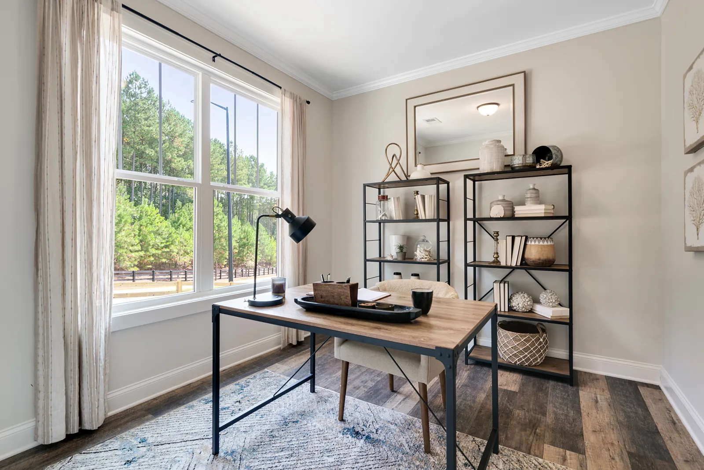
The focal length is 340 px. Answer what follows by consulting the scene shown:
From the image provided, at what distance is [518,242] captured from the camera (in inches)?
109

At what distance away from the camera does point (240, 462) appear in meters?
1.67

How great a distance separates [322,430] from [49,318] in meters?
1.58

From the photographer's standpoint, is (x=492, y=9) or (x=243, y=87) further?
(x=243, y=87)

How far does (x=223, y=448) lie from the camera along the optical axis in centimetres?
177

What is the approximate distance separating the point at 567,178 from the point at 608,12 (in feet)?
4.10

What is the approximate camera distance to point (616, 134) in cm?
264

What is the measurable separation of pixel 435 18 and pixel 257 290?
9.16ft

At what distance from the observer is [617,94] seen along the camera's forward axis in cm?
264

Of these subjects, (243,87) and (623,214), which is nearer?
(623,214)

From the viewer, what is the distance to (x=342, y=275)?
4.05m

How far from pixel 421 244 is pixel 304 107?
1.91 metres

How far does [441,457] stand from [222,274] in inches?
84.5

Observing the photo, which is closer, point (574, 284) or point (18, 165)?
point (18, 165)

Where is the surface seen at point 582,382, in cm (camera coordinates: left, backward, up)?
(-174, -255, -111)

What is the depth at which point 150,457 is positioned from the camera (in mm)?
1698

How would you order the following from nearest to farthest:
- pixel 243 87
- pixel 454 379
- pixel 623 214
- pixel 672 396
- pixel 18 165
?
pixel 454 379
pixel 18 165
pixel 672 396
pixel 623 214
pixel 243 87

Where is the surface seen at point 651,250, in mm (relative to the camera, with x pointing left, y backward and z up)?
(-2240, -2527, -115)

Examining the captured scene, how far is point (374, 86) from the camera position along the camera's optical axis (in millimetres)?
3787

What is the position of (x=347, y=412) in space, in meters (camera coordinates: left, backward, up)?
(0.03, -2.12, -1.11)

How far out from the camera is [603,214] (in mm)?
2684

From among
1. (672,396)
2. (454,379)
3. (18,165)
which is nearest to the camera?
(454,379)

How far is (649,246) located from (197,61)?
3.73 m
